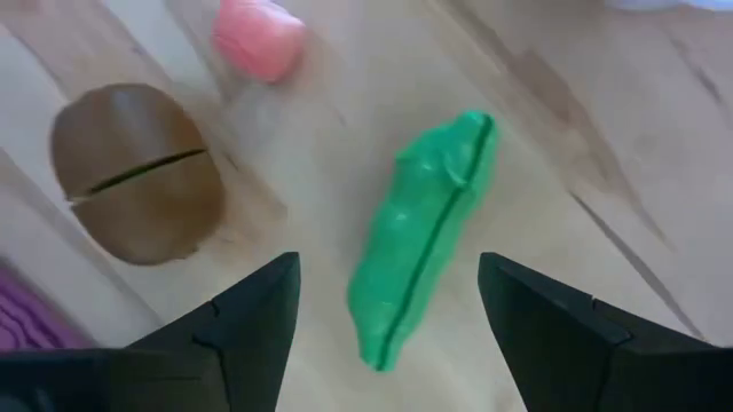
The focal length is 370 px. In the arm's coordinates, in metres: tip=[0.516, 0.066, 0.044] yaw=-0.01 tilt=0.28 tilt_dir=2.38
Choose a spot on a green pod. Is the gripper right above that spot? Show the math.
Green pod: at (423, 254)
Where the gripper would land: (407, 253)
Error right in the image ≈ 0.005 m
Error up in the image ≈ 0.000 m
Image right, in the arm's axes = (cos(yaw), sin(yaw)) = (cos(-0.01), sin(-0.01)) = (1.000, -0.010)
Image up, in the arm's axes = (-sin(yaw), cos(yaw)) = (0.010, 1.000)
Move = error right × image right + error up × image up = 0.005 × (1.000, -0.010) + 0.000 × (0.010, 1.000) = (0.005, 0.000) m
Target = tip + move = (0.516, 0.066) + (0.005, 0.000) = (0.521, 0.066) m
Distance to move = √(0.005² + 0.000²) = 0.005 m
Lined up (within 0.02 m)? 0.005 < 0.02, so yes
